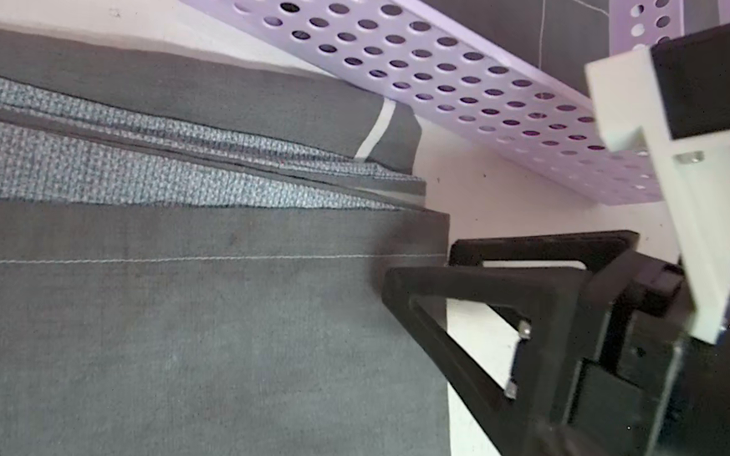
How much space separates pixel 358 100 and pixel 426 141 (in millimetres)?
47

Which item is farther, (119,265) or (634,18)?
(634,18)

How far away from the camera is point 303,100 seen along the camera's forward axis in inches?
10.48

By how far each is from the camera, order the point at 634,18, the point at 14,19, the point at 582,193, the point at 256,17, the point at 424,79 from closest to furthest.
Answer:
1. the point at 14,19
2. the point at 256,17
3. the point at 424,79
4. the point at 582,193
5. the point at 634,18

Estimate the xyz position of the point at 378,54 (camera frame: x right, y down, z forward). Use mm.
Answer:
(5, -73, 249)

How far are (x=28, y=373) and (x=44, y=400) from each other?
0.035 feet

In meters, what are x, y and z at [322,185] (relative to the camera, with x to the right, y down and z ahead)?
(-0.021, -0.020, 0.269)

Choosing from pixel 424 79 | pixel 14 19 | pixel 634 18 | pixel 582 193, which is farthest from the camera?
pixel 634 18

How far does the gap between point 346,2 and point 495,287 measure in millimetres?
118

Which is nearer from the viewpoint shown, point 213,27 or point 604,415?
point 604,415

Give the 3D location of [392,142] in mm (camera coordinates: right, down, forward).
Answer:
(13, -43, 299)

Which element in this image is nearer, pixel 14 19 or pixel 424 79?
pixel 14 19

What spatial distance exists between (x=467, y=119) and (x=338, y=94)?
0.07 meters

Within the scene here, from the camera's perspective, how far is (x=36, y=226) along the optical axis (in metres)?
0.19

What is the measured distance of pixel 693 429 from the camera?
21.7 cm

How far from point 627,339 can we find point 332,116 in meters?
0.15

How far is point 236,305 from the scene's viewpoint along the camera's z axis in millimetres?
235

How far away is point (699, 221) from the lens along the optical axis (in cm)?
20.5

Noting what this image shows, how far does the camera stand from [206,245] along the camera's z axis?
22.9 cm

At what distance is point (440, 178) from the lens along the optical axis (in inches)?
12.46

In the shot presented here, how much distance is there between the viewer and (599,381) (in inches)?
8.29

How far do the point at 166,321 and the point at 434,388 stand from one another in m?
0.14

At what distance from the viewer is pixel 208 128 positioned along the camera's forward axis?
0.771ft
